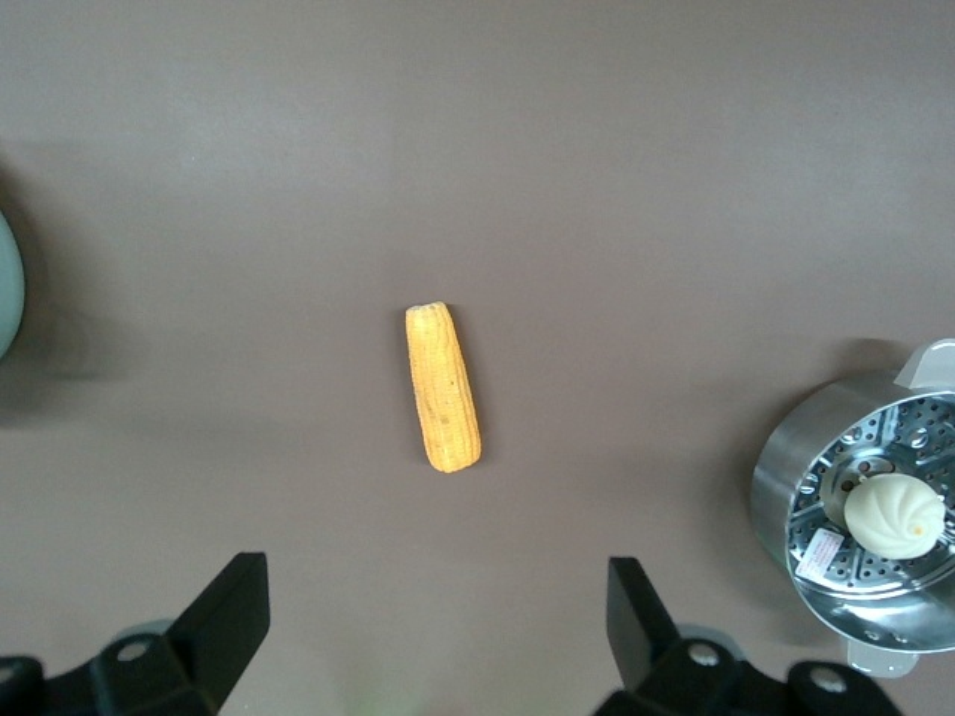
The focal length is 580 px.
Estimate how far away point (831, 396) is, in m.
0.51
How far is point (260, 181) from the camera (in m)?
0.52
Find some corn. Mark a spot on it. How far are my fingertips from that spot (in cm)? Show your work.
Where the fingertips would meet: pixel (443, 570), depth ~ 16.4 cm
Corn: pixel (439, 376), depth ~ 50.2 cm
Ahead = object depth - fingertip depth = 50.2 - 16.4 = 33.8 cm
Right of the fingertips ~ -2.5 cm
Down from the fingertips ~ -4.6 cm
Distance = sqrt(ahead**2 + right**2 + down**2) = sqrt(33.8**2 + (-2.5)**2 + (-4.6)**2) = 34.2 cm
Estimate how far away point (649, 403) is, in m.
0.54
